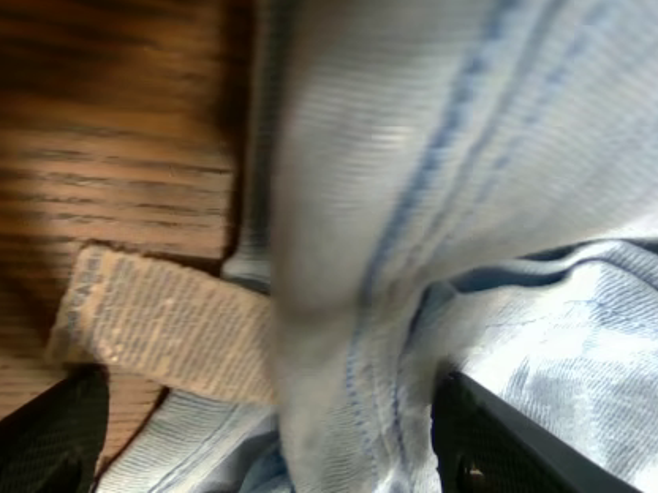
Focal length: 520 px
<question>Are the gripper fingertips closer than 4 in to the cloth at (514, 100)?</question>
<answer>yes</answer>
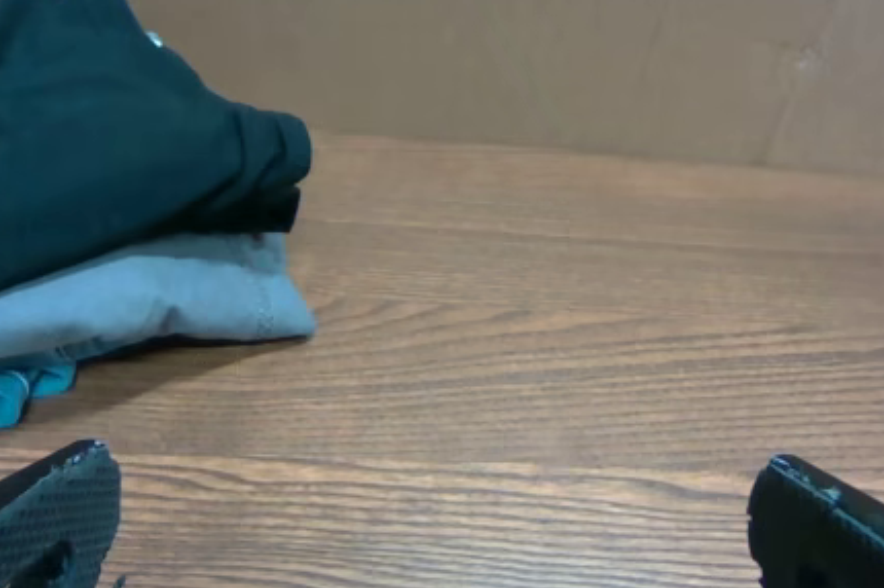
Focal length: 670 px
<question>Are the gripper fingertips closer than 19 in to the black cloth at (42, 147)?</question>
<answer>yes</answer>
